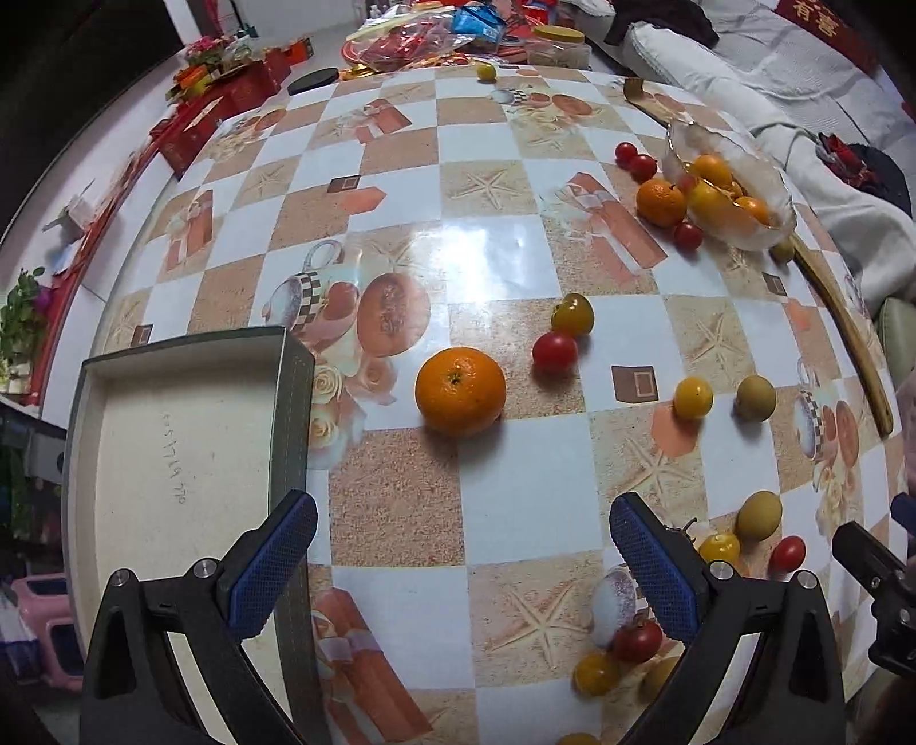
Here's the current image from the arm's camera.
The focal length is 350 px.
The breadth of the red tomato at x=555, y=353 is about two centimetres.
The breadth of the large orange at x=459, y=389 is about four centimetres.
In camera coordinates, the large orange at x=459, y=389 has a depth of fourteen centimetres.
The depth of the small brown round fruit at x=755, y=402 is fourteen centimetres.
